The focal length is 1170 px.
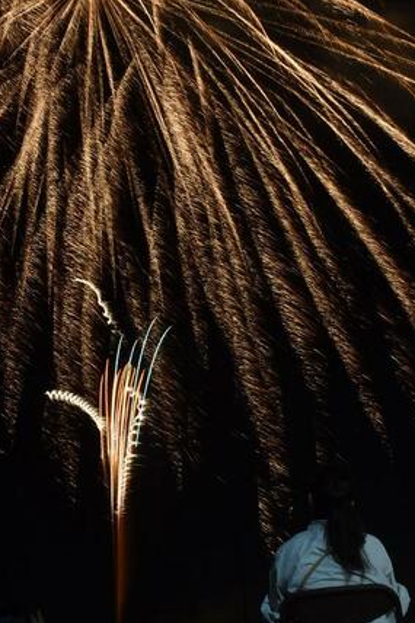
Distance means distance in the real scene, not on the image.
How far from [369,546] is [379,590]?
0.44 m

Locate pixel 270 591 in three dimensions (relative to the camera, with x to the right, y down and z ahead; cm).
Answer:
(27, 121, 510)

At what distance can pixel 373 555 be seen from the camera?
5.00 m

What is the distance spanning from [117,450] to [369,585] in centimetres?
883

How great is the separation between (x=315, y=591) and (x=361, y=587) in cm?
18

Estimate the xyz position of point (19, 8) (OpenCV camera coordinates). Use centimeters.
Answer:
(-152, -246, 937)

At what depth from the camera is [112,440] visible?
1335 cm

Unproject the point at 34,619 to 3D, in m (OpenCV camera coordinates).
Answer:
(-0.74, 1.31, 5.02)

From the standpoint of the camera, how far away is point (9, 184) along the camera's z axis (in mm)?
10196

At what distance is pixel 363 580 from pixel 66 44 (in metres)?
6.03

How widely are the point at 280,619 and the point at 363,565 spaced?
1.54ft

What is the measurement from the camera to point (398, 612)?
183 inches

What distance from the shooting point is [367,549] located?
5.00 m

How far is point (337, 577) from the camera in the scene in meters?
4.92

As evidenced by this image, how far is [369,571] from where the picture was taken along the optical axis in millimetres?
4957

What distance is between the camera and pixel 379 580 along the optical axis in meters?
4.98

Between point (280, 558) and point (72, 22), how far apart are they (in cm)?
577

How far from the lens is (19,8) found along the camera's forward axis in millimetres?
9368

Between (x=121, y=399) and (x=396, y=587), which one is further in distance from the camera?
(x=121, y=399)
